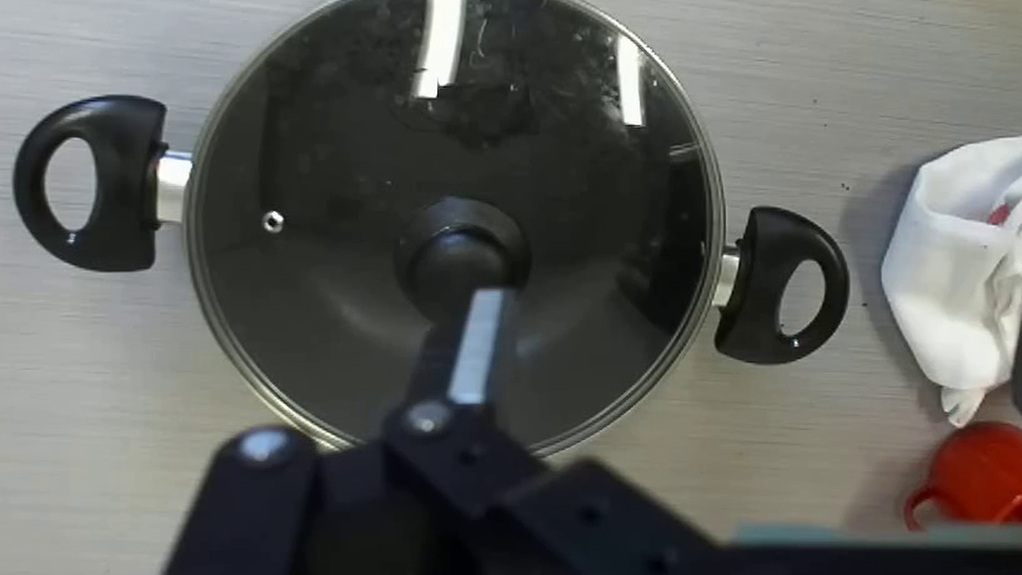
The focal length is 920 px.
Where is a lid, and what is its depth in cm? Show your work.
Location: (454, 148)
Opposite edges: (188, 197), (721, 220)
Size in pixels = √((721 - 188)² + (220 - 197)²) = 533 px
Actual size ≈ 24.6 cm
Depth = focal length · actual size / size in pixels = 920 · 24.6 / 533 = 42.5 cm
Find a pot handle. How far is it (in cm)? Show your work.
Location: (115, 123)
Opposite edges: (78, 267), (97, 98)
Size in pixels = √((97 - 78)² + (267 - 98)²) = 170 px
Actual size ≈ 7.9 cm
Depth = focal length · actual size / size in pixels = 920 · 7.9 / 170 = 42.8 cm
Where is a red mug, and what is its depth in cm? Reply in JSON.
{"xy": [997, 481], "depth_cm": 56.2}
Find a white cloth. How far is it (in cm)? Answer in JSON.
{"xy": [1003, 238], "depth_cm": 52.8}
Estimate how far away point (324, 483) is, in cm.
10.8
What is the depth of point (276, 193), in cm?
42.5
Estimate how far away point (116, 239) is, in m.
0.420
